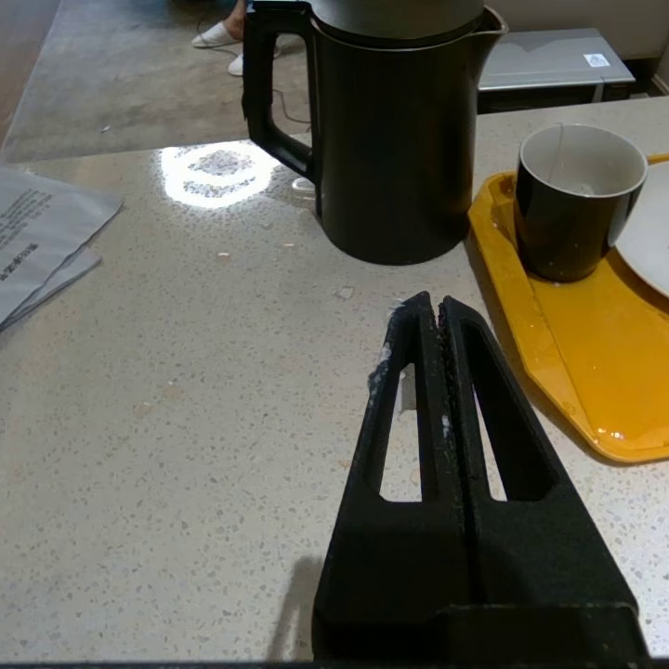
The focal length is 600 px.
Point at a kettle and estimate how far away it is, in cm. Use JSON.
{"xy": [393, 129], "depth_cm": 40.8}
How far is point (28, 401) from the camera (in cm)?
41.6
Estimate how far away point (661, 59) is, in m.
2.12
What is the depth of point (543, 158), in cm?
46.6
